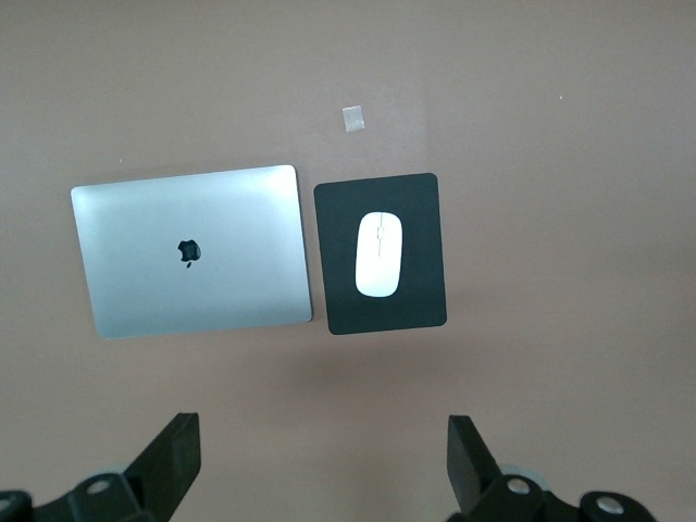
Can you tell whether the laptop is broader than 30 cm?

no

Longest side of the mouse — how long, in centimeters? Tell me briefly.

Lengthwise, the mouse comes in at around 11.1 cm.

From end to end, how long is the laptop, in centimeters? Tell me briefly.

Based on the photo, the length of the laptop is estimated at 30.2 cm.

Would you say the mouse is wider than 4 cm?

yes

